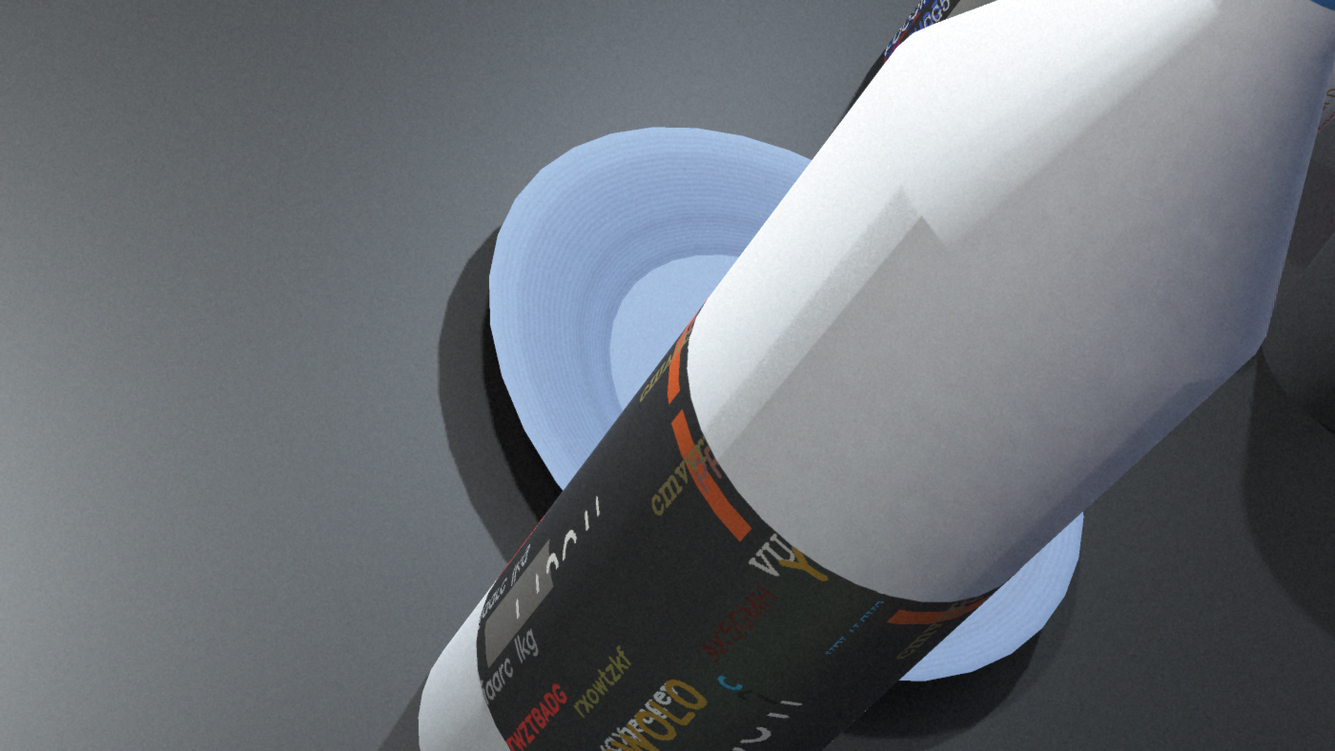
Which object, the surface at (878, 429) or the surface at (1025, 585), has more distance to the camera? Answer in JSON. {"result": "surface at (1025, 585)"}
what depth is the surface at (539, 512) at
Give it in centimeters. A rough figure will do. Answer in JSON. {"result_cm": 58}
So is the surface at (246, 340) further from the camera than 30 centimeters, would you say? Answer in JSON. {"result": true}
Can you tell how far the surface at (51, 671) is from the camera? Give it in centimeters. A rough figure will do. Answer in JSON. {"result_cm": 48}
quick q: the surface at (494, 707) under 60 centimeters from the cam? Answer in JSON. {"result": true}
